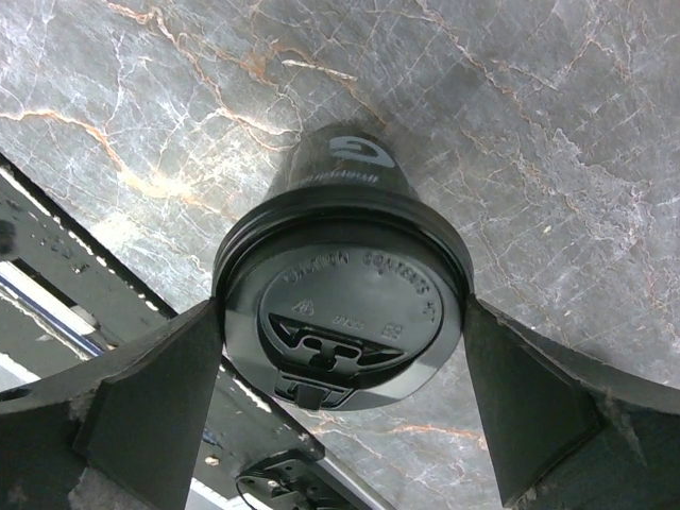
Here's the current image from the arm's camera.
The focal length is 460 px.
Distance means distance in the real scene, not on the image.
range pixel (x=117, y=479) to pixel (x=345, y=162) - 0.128 meters
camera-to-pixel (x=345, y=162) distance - 0.176 meters
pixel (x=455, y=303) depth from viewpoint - 0.145 meters
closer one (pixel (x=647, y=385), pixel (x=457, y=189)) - pixel (x=647, y=385)
